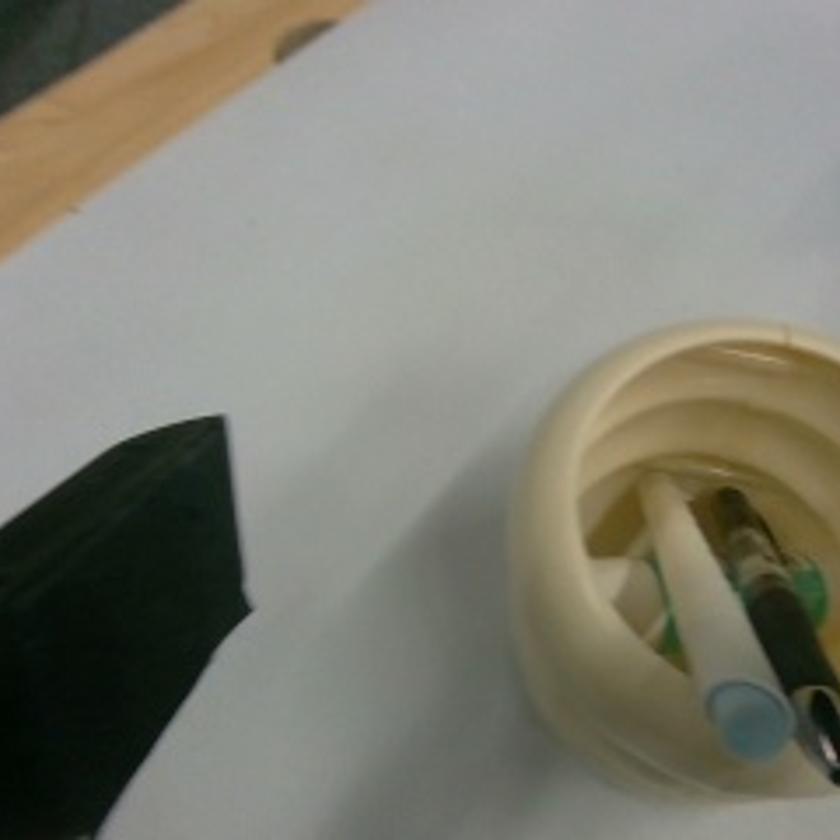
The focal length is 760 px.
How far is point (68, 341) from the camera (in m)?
0.28
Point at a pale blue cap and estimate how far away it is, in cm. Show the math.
Pixel: (754, 715)
Opposite edges: (719, 688), (779, 747)
Span in pixels = sqrt((779 - 719)^2 + (747 - 688)^2) = 84 px
Real span: about 1.2 cm
Depth = focal length * real span / span in pixels = 760 * 1.2 / 84 = 10.9 cm
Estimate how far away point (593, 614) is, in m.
0.14
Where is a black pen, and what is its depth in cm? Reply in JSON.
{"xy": [754, 554], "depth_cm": 17.5}
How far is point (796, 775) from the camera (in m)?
0.13
